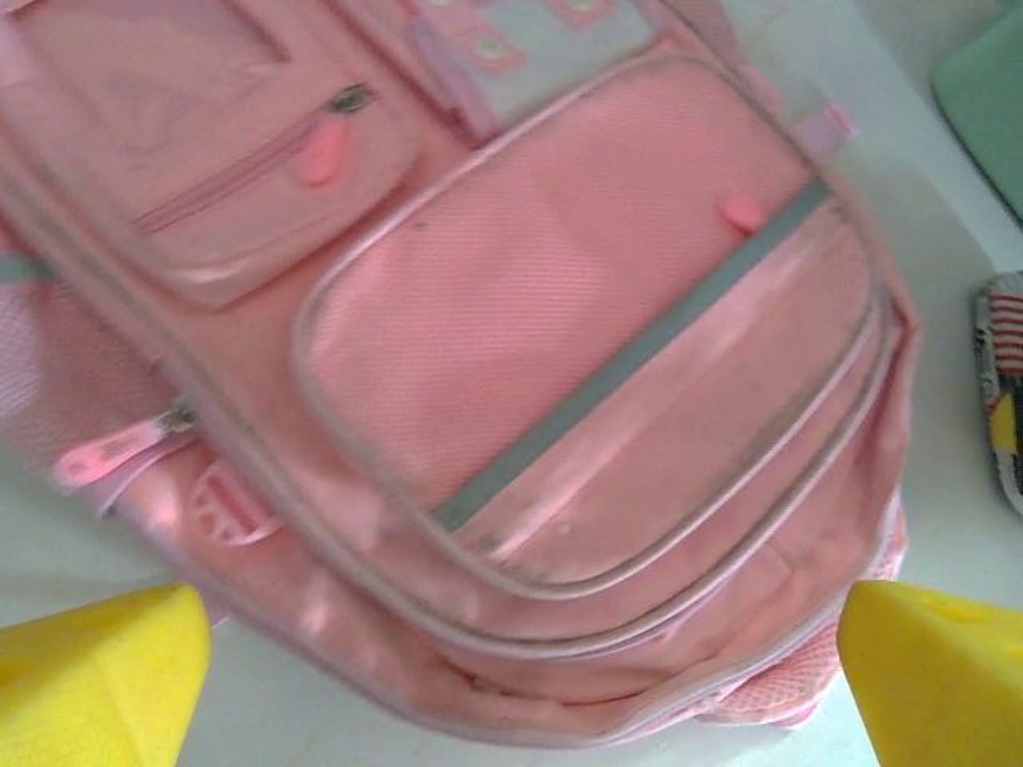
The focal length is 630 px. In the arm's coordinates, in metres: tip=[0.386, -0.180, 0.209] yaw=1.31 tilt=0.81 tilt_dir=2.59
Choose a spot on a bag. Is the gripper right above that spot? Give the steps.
Bag: pixel (464, 326)
Spot straight below the gripper: (418, 603)
Offset right in the picture ≈ 0.009 m
Offset up in the picture ≈ 0.088 m
Picture right, in the arm's axes = (cos(yaw), sin(yaw)) = (cos(1.31), sin(1.31)) = (0.258, 0.966)
Picture up, in the arm's axes = (-sin(yaw), cos(yaw)) = (-0.966, 0.258)
Move = offset right · picture right + offset up · picture up = 0.009 · (0.258, 0.966) + 0.088 · (-0.966, 0.258) = (-0.083, 0.031) m
Target = tip + move = (0.386, -0.180) + (-0.083, 0.031) = (0.303, -0.149) m
Distance to move = √((-0.083)² + 0.031²) = 0.089 m
Lined up (within 0.02 m)? 0.089 ≥ 0.02, so no
